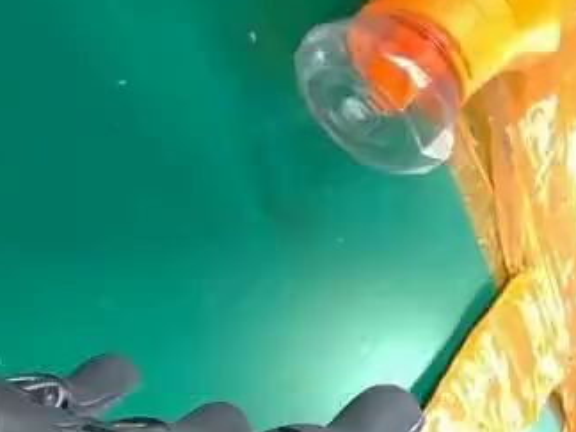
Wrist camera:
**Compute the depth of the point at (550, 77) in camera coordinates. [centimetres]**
The point at (550, 77) sits about 43.5 cm away.

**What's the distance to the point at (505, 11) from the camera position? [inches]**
The point at (505, 11) sits about 11.2 in away.

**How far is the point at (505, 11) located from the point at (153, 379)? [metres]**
Roughly 0.189 m.

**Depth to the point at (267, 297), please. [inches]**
Approximately 12.9 in.

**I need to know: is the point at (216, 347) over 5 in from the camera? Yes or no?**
Yes.

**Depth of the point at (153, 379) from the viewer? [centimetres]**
It's about 29.3 cm away.

